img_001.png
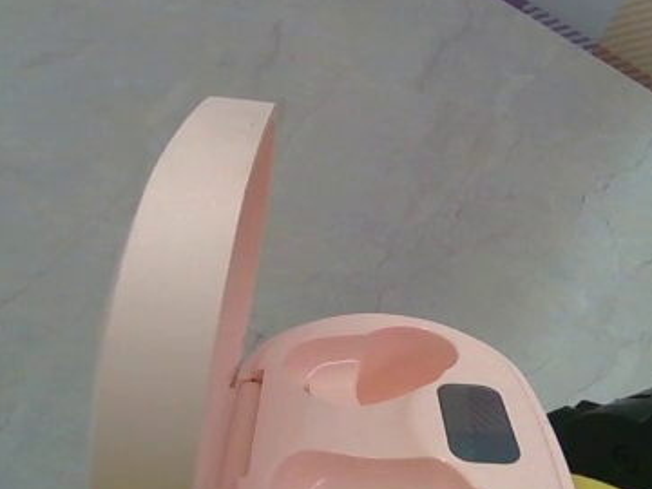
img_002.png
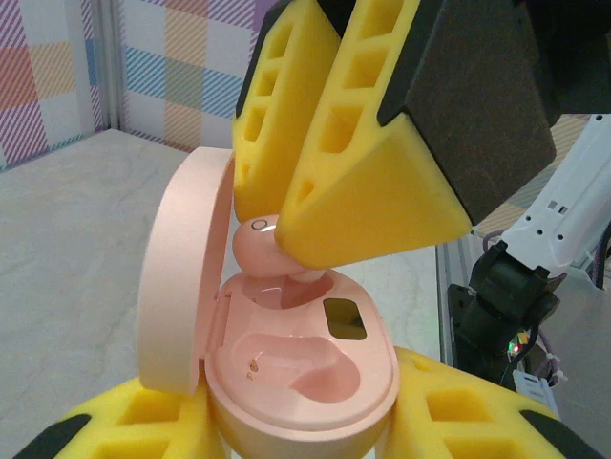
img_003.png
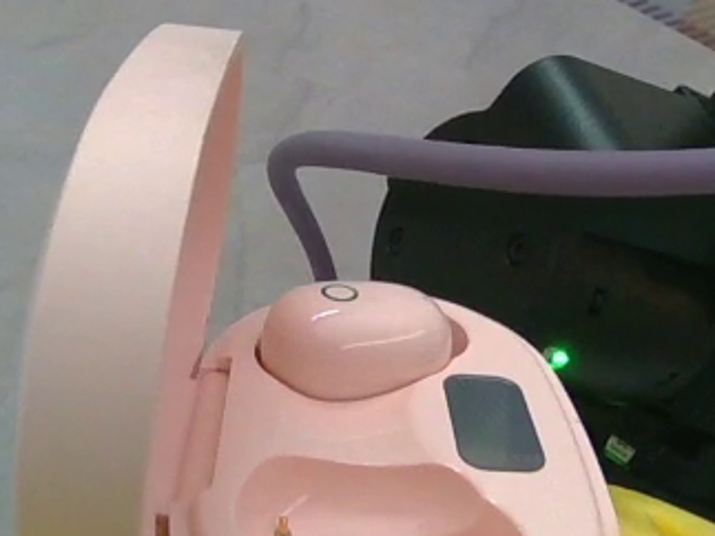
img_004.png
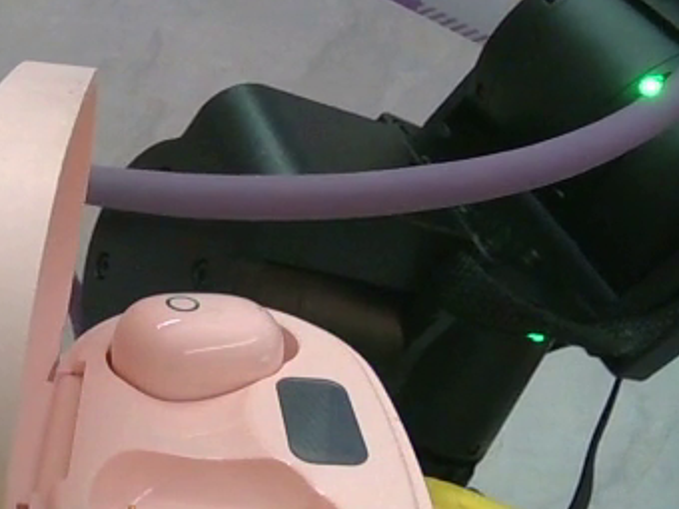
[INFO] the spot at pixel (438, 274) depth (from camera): 16.6 cm
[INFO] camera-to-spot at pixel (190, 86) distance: 56.6 cm
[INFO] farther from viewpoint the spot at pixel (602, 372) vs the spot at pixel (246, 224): the spot at pixel (602, 372)
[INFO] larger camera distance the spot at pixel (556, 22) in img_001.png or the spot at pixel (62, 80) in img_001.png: the spot at pixel (556, 22) in img_001.png
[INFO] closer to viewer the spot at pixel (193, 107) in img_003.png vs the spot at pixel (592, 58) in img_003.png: the spot at pixel (193, 107) in img_003.png
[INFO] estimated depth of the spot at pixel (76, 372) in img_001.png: 34.8 cm
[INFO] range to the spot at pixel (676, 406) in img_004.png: 48.2 cm
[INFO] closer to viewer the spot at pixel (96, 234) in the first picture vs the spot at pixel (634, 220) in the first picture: the spot at pixel (96, 234) in the first picture
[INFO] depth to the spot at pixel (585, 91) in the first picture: 62.9 cm
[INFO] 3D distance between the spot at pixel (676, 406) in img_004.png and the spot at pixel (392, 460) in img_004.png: 44.7 cm
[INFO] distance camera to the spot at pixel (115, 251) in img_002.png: 49.9 cm
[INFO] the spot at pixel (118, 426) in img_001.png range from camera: 5.8 cm
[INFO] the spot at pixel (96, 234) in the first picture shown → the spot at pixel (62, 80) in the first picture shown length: 13.1 cm
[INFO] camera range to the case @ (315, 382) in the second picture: 7.4 cm
